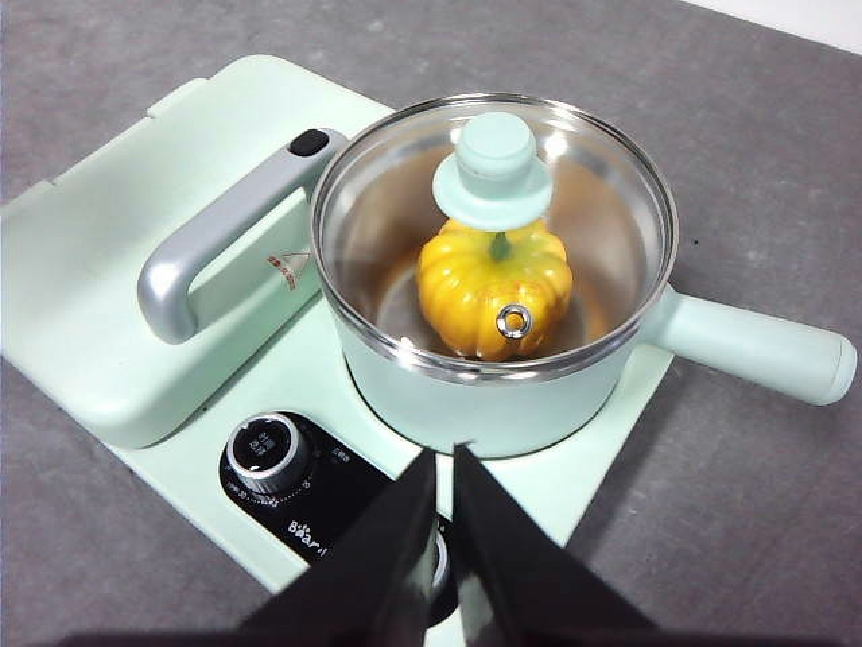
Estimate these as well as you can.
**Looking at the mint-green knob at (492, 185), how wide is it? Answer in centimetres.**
It's about 4.4 centimetres across.

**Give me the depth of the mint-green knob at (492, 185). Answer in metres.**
It's 0.235 metres away.

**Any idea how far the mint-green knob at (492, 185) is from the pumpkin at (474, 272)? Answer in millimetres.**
Estimated: 68 millimetres.

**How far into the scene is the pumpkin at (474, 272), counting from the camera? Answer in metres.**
0.296 metres.

